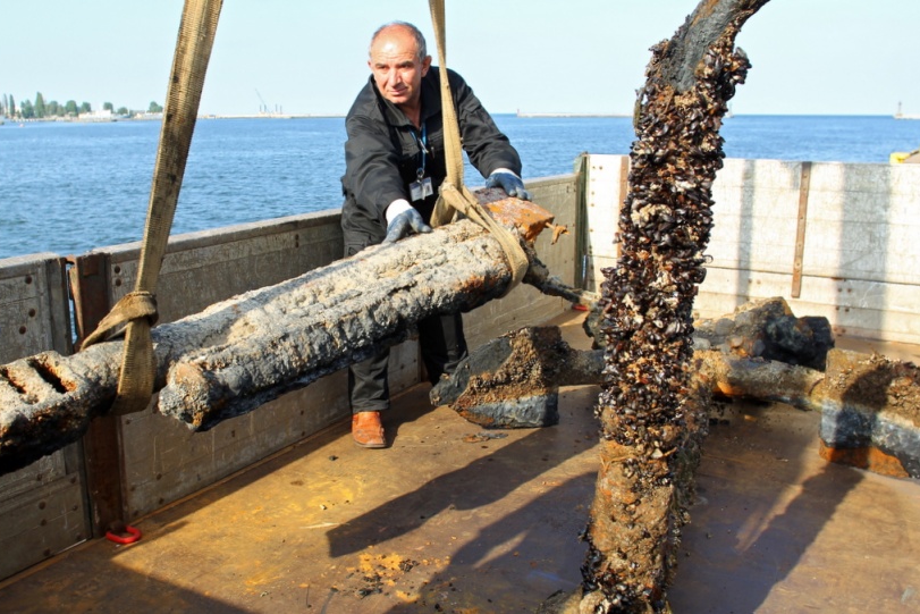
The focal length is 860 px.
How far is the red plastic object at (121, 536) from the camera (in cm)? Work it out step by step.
Opposite edges: (106, 539), (140, 531)
Actual span: about 15.1 cm
Apparent span = sqrt((140 - 106)^2 + (539 - 531)^2) = 35 px
Depth = focal length * actual span / apparent span = 860 * 15.1 / 35 = 371.0 cm
